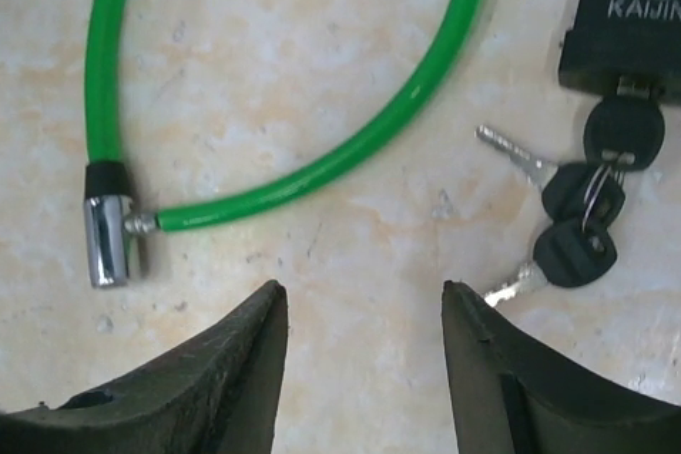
Q1. is the black padlock at [654, 24] on the gripper's right side
a: No
b: Yes
A1. b

Q2. how far forward along the gripper's axis is the black padlock at [654, 24] relative to the finger tips
a: 157 mm
b: 91 mm
c: 270 mm
d: 464 mm
A2. b

